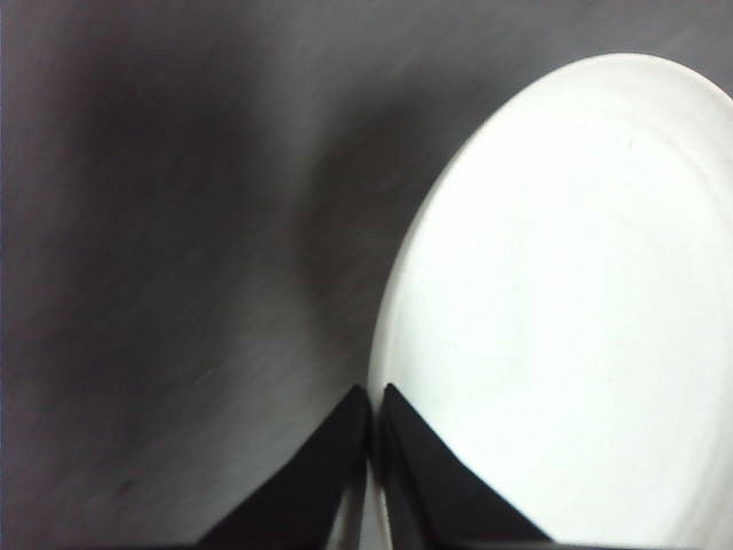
Q1. What is the depth value of point (558, 141)? (Unit: cm) Return JSON.
A1. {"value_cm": 14.3}

Q2. What's the depth of point (184, 162) in this frame? (Unit: cm) Return JSON.
A2. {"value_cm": 22.4}

Q3. Taking point (645, 100) as the closer one, how much farther is point (313, 156)? (Unit: cm) Return JSON.
A3. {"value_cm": 8.7}

Q4. Between point (388, 133) and point (119, 364), how far is it? (Unit: cm) Return JSON.
A4. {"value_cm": 16.4}

Q5. In this picture, how far from the camera is point (119, 364)? (Unit: cm) Return JSON.
A5. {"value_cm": 20.3}

